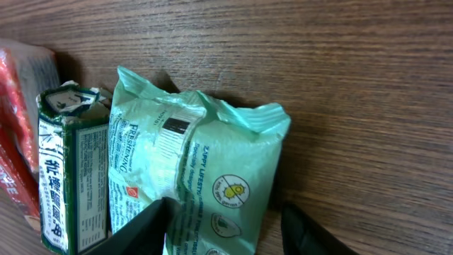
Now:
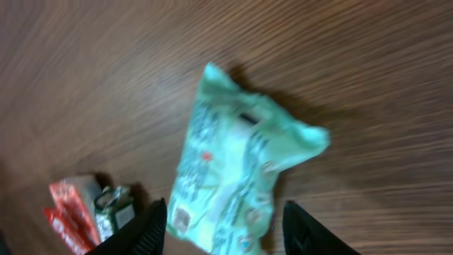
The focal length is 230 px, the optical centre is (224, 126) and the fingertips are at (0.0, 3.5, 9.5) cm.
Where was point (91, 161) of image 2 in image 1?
[52, 27]
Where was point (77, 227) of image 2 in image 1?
[1, 124]
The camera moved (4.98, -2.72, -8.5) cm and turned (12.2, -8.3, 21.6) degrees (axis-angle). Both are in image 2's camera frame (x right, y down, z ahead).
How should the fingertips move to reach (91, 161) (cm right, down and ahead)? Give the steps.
In image 1: (52, 27)
Lens distortion: small
Corrected for the turn = (52, 27) rotated by (-12.2, 8.3, -21.6) degrees = (91, 140)
Parallax in y = 140 - 161 = -21 px
Pixels from centre = 140 - 126 = 14 px
Depth = (focal length * move down - pixels from centre * move ahead) / parallax = (230 * (-2.72) - 14 * (-8.5)) / (-21) = (-625.6 - (-119)) / (-21) = -506.6 / (-21) = 24.1 cm
Right of the camera = (x - centre x) * depth / focal length = (91 - 224) * 24.1 / 230 = -13.9 cm
Down from the camera = (y - centre y) * depth / focal length = (161 - 126) * 24.1 / 230 = 3.7 cm
Offset = (right, down, depth) - fingertips = (-13.9, 3.7, 24.1) - (0.0, 3.5, 9.5) = (-13.9, 0.2, 14.6) cm
Would closing now pinch that exact spot? no
